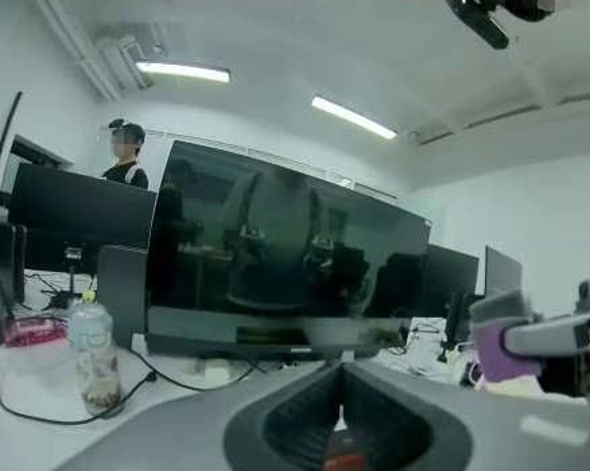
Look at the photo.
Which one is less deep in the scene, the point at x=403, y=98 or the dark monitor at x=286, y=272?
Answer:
The dark monitor at x=286, y=272
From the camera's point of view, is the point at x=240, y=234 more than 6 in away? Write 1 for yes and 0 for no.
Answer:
1
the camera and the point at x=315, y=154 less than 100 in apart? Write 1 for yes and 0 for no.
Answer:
0
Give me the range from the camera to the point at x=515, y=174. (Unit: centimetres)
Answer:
Approximately 167.8 cm
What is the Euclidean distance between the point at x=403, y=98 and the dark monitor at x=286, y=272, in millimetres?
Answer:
Approximately 3456 mm
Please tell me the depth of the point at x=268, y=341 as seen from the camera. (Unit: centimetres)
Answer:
Approximately 37.7 cm
